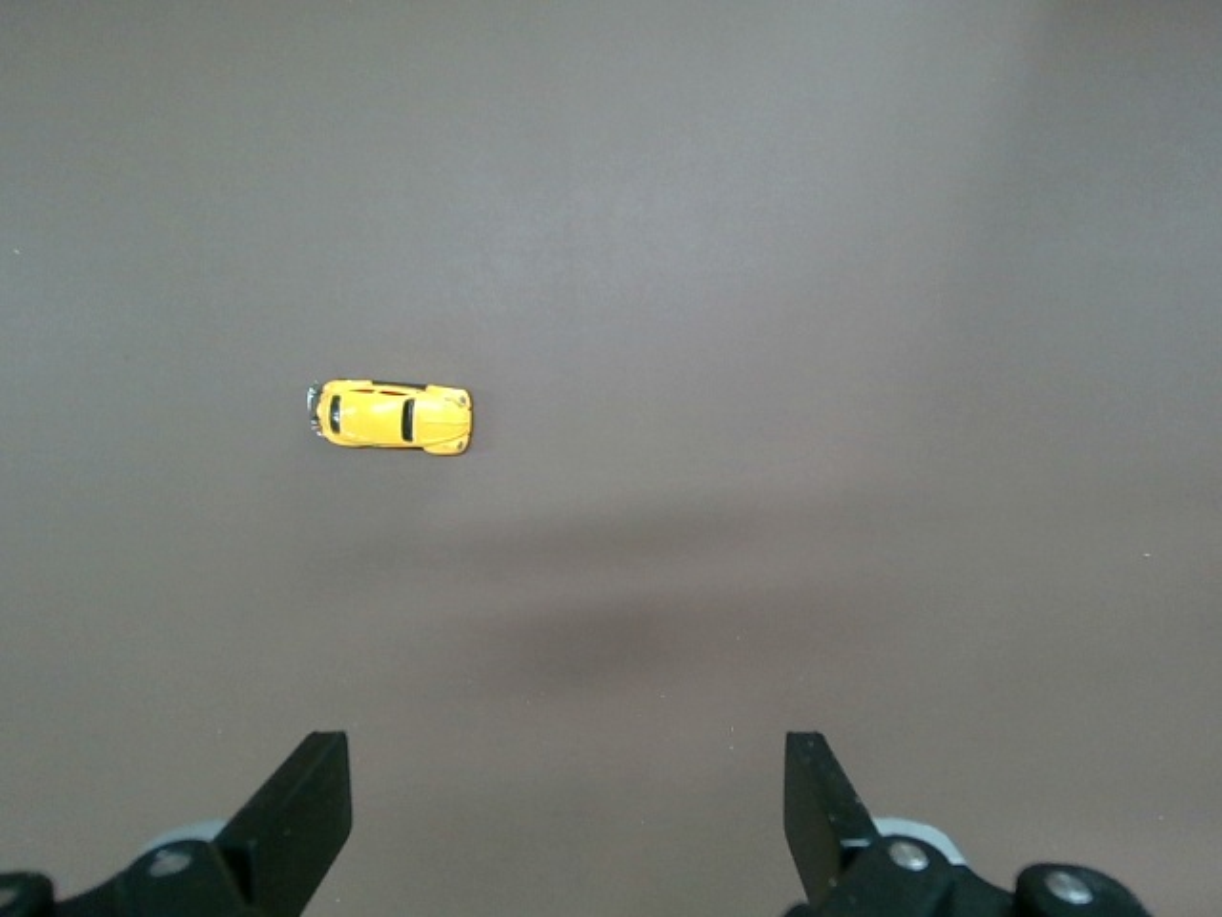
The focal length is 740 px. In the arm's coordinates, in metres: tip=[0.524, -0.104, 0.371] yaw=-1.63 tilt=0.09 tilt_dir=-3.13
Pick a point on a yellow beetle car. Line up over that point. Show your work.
Yellow beetle car: at (354, 411)
Where the gripper would land: (599, 461)
Gap right in the picture ~ -0.165 m
Gap up in the picture ~ 0.043 m
Picture right, in the arm's axes = (cos(yaw), sin(yaw)) = (cos(-1.63), sin(-1.63)) = (-0.059, -0.998)
Picture up, in the arm's axes = (-sin(yaw), cos(yaw)) = (0.998, -0.059)
Move = gap right * picture right + gap up * picture up = -0.165 * (-0.059, -0.998) + 0.043 * (0.998, -0.059) = (0.053, 0.162) m
Target = tip + move = (0.524, -0.104) + (0.053, 0.162) = (0.577, 0.058) m
Distance to move = sqrt(0.053**2 + 0.162**2) = 0.170 m
Lined up before the move (within 0.02 m)? 0.170 >= 0.02, so no
